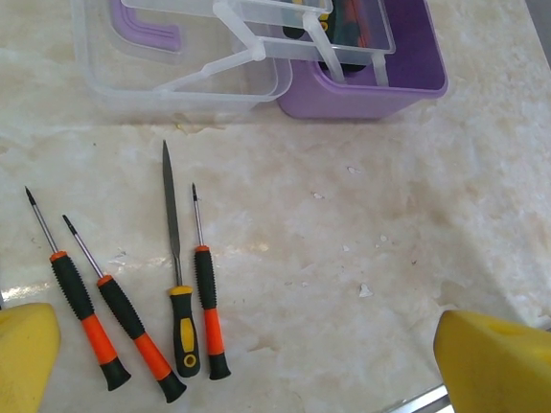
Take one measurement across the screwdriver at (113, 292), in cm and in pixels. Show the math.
Actual size ≈ 14.2 cm
Edge pixels: (68, 219), (178, 397)
Size in pixels = √((178 − 68)² + (397 − 219)²) = 209 px
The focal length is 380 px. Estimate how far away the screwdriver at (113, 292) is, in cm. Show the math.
Depth = focal length × actual size ÷ size in pixels = 380 × 14.2 ÷ 209 = 25.8 cm
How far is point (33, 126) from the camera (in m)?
0.266
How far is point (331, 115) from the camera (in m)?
0.359
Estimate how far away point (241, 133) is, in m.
0.332
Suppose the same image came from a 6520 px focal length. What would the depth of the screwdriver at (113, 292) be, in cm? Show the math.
Depth = focal length × actual size ÷ size in pixels = 6520 × 14.2 ÷ 209 = 443.0 cm
